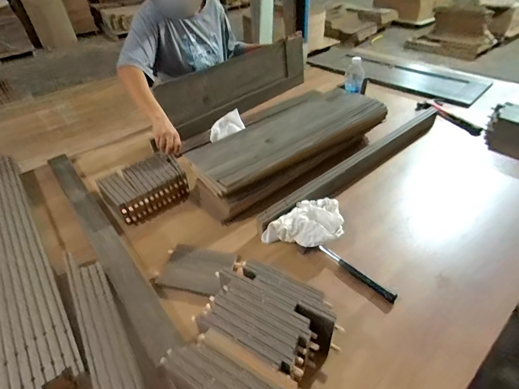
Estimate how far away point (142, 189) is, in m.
0.860
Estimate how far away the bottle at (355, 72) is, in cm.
116.2
